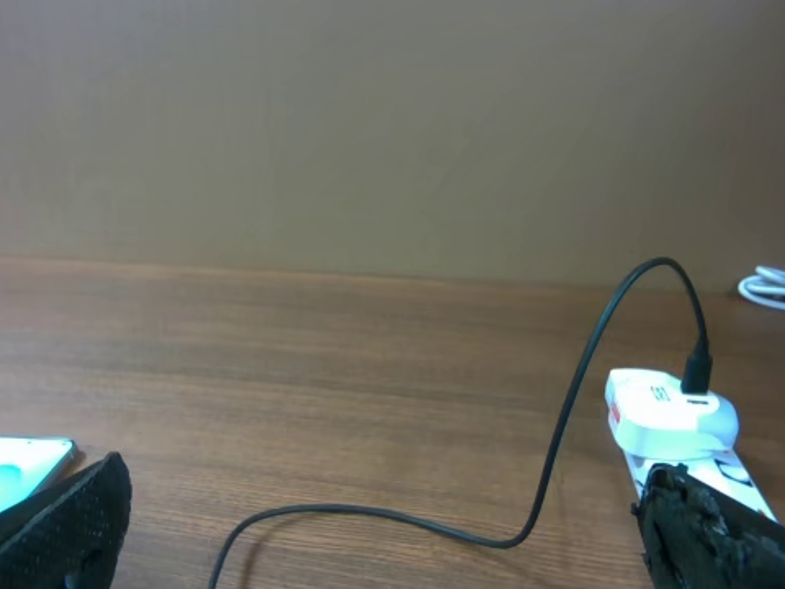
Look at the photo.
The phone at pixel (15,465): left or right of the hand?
left

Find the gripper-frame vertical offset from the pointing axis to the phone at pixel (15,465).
176 mm down

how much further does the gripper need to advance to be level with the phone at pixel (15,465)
about 194 mm

